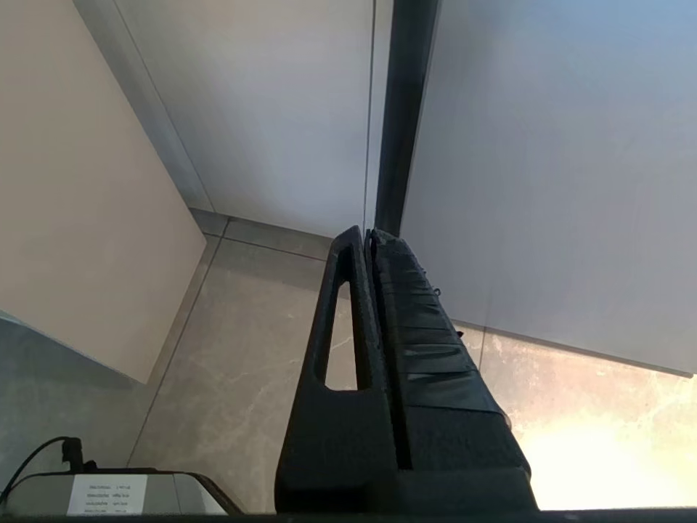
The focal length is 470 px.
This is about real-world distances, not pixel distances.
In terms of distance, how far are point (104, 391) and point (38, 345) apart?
0.574 ft

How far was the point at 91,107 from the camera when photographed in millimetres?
536

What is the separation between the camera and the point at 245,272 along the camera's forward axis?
977 millimetres

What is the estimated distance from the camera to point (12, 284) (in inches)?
18.76

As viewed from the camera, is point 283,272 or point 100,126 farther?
point 283,272

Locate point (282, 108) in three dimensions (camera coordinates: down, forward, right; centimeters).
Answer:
(-20.0, 61.2, -8.7)

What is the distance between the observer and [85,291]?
0.600m

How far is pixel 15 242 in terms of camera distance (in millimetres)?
468

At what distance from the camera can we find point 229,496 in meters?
0.818

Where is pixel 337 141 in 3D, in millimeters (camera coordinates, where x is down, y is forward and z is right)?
(-165, 644, -16)

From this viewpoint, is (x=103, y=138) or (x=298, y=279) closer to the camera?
(x=103, y=138)

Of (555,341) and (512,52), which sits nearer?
(512,52)

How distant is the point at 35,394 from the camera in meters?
0.873

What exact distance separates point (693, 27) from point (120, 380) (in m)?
0.962

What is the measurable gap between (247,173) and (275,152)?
92 mm

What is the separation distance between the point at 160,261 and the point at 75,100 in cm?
32.7

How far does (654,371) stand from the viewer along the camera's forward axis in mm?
924

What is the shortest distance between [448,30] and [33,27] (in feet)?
1.276

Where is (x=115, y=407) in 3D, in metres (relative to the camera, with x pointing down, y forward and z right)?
(0.278, 0.869, -0.444)

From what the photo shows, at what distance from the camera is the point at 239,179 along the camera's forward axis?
79.3 cm

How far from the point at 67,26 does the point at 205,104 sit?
7.61 inches

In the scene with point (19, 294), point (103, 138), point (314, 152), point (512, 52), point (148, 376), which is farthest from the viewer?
point (148, 376)

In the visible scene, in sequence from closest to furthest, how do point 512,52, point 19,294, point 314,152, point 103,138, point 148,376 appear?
point 512,52 → point 19,294 → point 103,138 → point 314,152 → point 148,376
